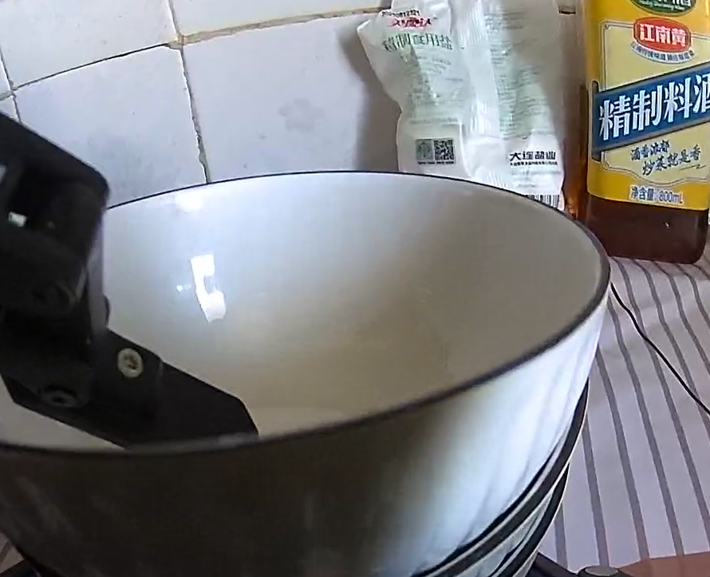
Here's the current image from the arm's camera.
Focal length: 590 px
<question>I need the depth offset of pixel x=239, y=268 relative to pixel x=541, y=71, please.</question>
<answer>Approx. -167 mm.</answer>
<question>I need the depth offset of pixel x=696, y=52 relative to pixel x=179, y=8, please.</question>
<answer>Approx. -105 mm.</answer>
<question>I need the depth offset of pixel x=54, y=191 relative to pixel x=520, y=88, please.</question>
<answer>Approx. -249 mm.</answer>
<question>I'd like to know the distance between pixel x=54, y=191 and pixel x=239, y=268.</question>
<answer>Approx. 84 mm.</answer>
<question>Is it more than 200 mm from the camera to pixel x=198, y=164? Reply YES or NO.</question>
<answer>YES.</answer>
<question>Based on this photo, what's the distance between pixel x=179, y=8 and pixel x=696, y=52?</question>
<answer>Approx. 309 mm.</answer>
